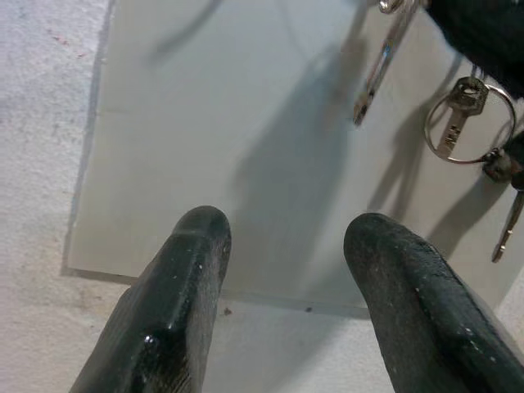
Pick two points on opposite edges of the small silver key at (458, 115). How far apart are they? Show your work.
Actual span ≈ 4.3 cm
Endpoints: (439, 155), (477, 79)
Apparent span = sqrt((477 - 439)^2 + (155 - 79)^2) = 85 px
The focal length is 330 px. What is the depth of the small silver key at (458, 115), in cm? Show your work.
Depth = focal length * actual span / apparent span = 330 * 4.3 / 85 = 16.7 cm
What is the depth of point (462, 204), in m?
0.211
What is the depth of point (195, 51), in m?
0.148
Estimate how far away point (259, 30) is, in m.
0.150
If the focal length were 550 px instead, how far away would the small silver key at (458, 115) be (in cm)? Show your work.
Depth = focal length * actual span / apparent span = 550 * 4.3 / 85 = 27.8 cm
